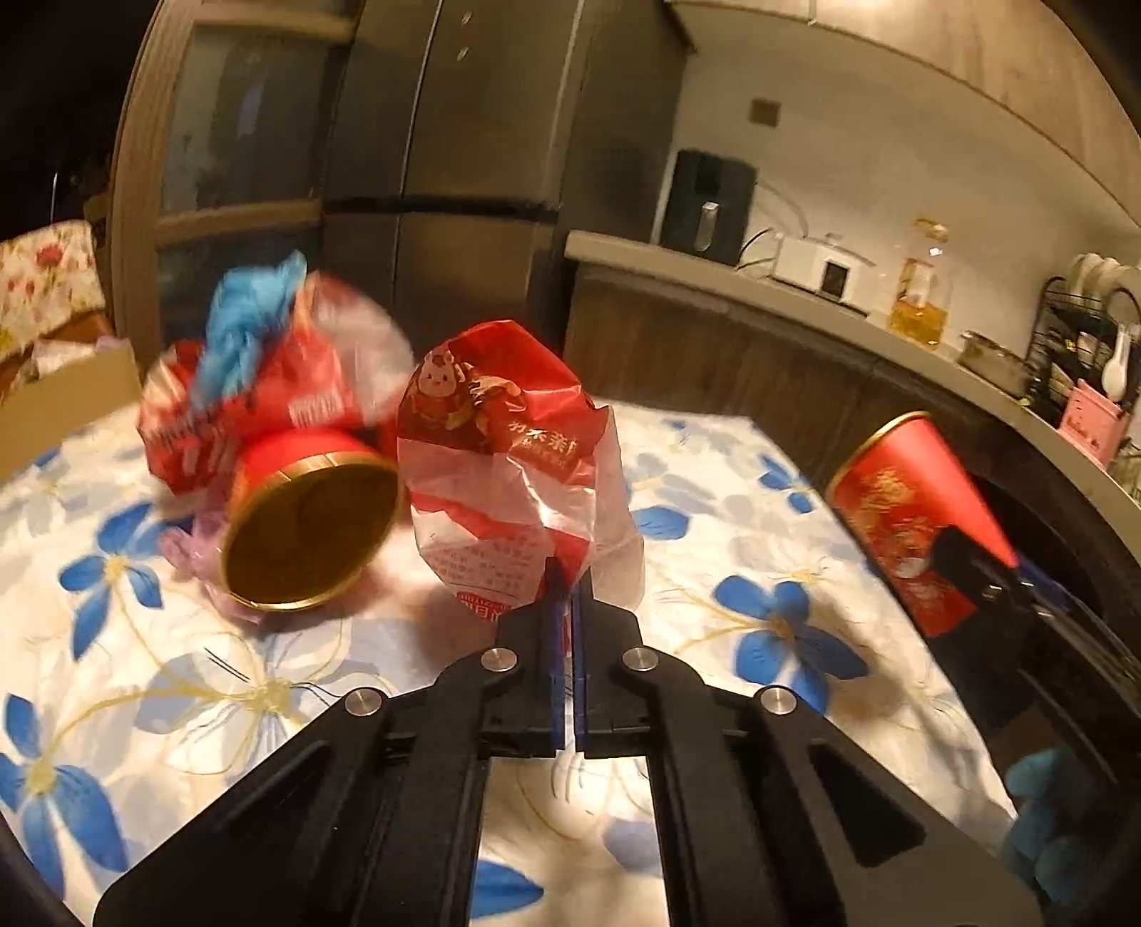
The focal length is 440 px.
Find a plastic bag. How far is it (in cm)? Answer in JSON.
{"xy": [508, 455], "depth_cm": 11.8}
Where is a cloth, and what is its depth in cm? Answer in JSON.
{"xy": [219, 687], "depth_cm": 11.7}
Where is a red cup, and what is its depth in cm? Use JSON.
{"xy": [314, 500], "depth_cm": 16.5}
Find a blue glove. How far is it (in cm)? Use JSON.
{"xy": [251, 304], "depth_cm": 14.9}
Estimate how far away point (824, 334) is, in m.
0.68
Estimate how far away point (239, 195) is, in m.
0.74
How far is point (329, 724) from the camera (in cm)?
5.7
